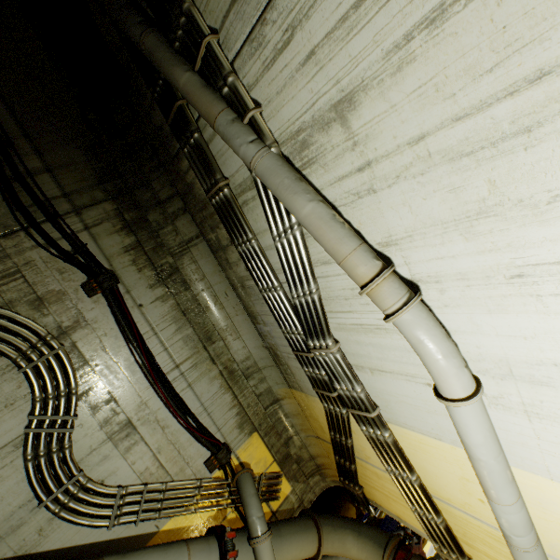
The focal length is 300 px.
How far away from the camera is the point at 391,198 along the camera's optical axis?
6.30 feet

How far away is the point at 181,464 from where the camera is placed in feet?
14.0

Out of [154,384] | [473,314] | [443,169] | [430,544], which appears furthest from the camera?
[430,544]

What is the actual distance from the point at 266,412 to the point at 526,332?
4.18 meters

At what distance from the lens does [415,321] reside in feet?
6.52

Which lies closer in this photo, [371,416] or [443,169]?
[443,169]

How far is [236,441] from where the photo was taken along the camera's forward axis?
4725 mm

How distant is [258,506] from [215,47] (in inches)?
204

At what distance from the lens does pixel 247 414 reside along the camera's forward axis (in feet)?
16.0

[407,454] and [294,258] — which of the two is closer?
[294,258]

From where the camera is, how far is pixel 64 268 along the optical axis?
3720 mm

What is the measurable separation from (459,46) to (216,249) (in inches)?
134

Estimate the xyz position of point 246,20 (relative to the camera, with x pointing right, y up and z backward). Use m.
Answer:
(-0.23, 1.78, -2.02)

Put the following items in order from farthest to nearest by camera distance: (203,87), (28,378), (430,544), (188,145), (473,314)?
(430,544) > (28,378) > (188,145) > (203,87) > (473,314)

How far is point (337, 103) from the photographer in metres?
1.86

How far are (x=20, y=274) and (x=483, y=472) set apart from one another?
491 cm

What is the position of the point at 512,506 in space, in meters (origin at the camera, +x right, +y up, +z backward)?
(1.75, -1.70, -2.23)

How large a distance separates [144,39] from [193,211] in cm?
193

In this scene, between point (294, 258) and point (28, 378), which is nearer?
point (294, 258)

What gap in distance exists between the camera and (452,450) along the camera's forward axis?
2.77 meters

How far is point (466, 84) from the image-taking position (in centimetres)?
136

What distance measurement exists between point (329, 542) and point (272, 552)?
1.16 m

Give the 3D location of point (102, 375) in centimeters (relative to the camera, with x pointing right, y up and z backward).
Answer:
(-224, -120, -384)
